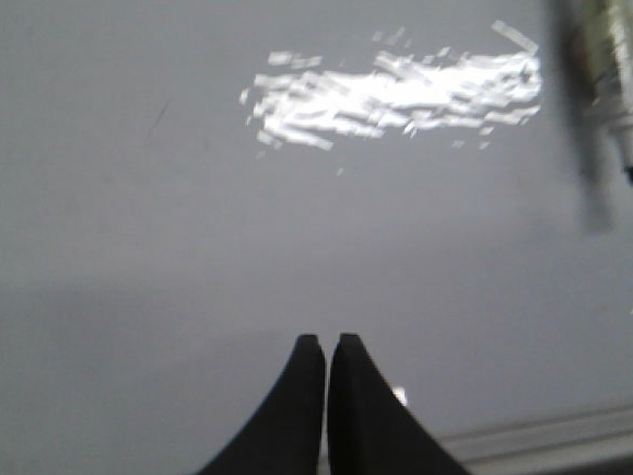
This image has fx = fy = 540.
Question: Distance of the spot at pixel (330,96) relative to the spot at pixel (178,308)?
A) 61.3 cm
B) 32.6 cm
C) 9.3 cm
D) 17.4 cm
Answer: C

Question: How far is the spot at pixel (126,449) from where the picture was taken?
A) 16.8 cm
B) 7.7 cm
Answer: A

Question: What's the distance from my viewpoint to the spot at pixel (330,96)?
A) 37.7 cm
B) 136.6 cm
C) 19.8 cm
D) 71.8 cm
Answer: C

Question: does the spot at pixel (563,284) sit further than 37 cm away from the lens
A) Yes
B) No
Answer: B

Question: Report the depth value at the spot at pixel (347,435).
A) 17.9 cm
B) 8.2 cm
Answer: B

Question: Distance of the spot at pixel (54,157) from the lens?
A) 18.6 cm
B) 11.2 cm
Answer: A

